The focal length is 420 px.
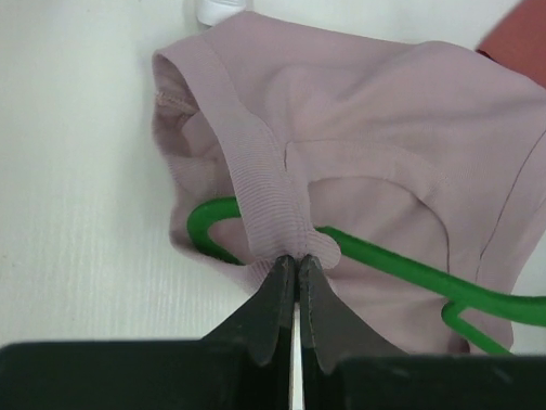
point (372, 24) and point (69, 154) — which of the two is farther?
point (372, 24)

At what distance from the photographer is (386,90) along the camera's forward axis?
266mm

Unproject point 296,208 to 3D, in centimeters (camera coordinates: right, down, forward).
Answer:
(0.9, 0.1, 15.9)

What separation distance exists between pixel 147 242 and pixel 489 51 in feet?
0.988

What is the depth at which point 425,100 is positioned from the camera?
271 millimetres

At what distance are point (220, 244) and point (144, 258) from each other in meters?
0.072

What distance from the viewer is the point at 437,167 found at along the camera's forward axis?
26.8 centimetres

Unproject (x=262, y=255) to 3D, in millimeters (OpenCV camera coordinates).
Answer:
(-4, 19, 156)

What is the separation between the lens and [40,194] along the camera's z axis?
0.849ft

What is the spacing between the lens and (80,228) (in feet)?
0.862

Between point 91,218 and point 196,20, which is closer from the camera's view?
point 91,218

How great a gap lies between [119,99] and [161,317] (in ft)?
0.460

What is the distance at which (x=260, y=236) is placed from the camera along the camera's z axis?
157 mm

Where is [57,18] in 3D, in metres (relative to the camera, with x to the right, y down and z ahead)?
(-0.131, -0.114, 0.266)

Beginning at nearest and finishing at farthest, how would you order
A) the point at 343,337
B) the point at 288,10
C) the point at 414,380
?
the point at 414,380, the point at 343,337, the point at 288,10

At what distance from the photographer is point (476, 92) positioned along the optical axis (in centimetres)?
27.6

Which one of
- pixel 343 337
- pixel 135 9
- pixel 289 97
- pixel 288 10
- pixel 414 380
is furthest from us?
pixel 288 10

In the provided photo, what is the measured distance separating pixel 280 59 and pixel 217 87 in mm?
60

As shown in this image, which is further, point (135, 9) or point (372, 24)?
point (372, 24)

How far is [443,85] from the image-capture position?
10.77 inches

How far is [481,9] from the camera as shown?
342 mm

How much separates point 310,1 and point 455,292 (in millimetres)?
230

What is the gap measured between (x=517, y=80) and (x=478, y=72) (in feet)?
0.100
